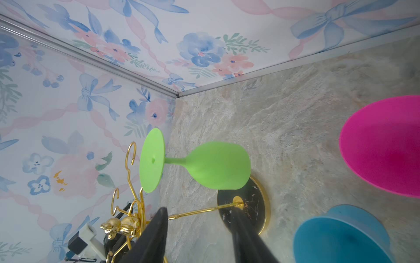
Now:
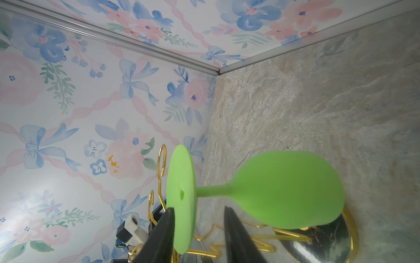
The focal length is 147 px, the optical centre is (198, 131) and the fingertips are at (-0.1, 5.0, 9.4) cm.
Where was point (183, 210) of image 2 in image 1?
[154, 168]
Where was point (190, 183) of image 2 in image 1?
[161, 152]
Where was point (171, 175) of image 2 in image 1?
[144, 152]
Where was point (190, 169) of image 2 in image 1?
[162, 142]
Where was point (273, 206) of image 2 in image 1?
[210, 169]
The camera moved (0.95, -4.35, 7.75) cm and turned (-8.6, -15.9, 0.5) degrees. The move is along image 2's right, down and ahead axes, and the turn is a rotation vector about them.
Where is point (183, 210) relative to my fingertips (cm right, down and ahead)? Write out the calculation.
In image 1: (154, 168)
Lens distortion: small
With the camera's turn undone = (154, 168) rotated by (8.6, 15.9, -0.5) degrees = (197, 144)
Parallax in y = 144 − 210 = -66 px
Pixels from centre = 144 − 131 = 13 px
Depth = (focal length × move down − pixels from centre × move ahead) ÷ parallax = (147 × (-4.35) − 13 × 7.75) ÷ (-66) = (-639.45 − 100.75) ÷ (-66) = -740.2 ÷ (-66) = 11.2 cm
Right of the camera ≈ -1.1 cm
Down from the camera ≈ 5.6 cm
From the fingertips = (right, down, depth) − fingertips = (-1.1, 5.6, 11.2) − (-0.1, 5.0, 9.4) = (-1.0, 0.6, 1.8) cm
Between the fingers? maybe
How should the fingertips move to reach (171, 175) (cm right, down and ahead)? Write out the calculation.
In image 1: (144, 152)
Lens distortion: small
With the camera's turn undone = (144, 152) rotated by (8.6, 15.9, -0.5) degrees = (187, 129)
Parallax in y = 129 − 175 = -46 px
Pixels from centre = 129 − 131 = -2 px
Depth = (focal length × move down − pixels from centre × move ahead) ÷ parallax = (147 × (-4.35) − (-2) × 7.75) ÷ (-46) = (-639.45 − (-15.5)) ÷ (-46) = -623.95 ÷ (-46) = 13.6 cm
Right of the camera ≈ -2.5 cm
Down from the camera ≈ 3.8 cm
From the fingertips = (right, down, depth) − fingertips = (-2.5, 3.8, 13.6) − (-0.1, 5.0, 9.4) = (-2.4, -1.2, 4.2) cm
Between the fingers? no
